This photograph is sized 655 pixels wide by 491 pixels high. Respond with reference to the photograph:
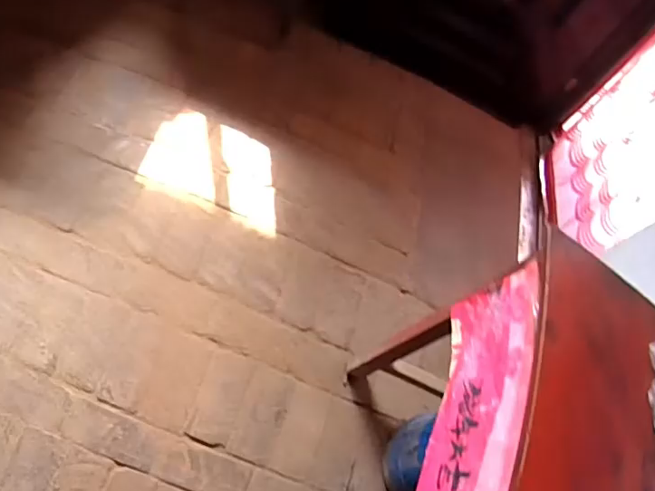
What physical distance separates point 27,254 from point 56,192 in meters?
0.205

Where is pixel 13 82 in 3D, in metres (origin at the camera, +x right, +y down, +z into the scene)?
(-0.901, -0.534, 1.463)

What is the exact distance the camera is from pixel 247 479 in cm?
125.0

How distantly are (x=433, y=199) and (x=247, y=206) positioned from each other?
68.3cm

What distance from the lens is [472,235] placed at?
6.417ft

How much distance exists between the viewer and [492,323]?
0.921 metres

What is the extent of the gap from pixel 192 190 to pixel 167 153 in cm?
14.0

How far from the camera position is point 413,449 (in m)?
1.295

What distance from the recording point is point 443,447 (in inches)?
32.68

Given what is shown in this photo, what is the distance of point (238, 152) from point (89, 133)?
443 mm

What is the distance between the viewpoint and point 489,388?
84.0cm

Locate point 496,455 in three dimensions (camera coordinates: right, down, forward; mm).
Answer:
(259, 278, 742)

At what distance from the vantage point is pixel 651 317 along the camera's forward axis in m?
0.904

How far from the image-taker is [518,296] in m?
0.880

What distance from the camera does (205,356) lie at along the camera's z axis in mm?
1351

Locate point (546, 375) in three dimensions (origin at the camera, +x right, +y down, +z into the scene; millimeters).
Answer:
(318, 161, 732)
